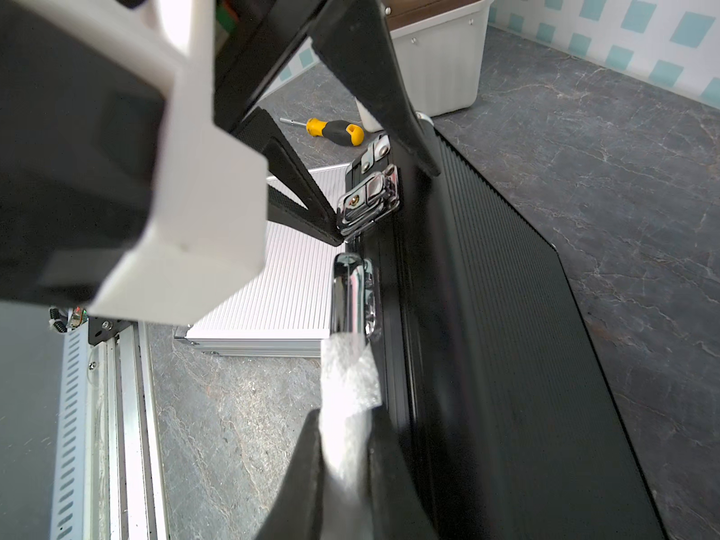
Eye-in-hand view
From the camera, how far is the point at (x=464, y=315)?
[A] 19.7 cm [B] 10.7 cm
[B] 10.7 cm
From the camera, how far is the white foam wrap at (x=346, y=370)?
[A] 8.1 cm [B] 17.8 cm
[A] 8.1 cm
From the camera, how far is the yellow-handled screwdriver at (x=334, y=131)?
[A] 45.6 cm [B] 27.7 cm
[A] 45.6 cm
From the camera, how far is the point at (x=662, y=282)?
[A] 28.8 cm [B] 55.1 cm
[A] 28.8 cm
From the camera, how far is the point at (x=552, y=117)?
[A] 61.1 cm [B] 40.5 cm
[B] 40.5 cm
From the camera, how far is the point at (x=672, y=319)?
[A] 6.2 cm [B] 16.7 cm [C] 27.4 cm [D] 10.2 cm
[C] 27.4 cm
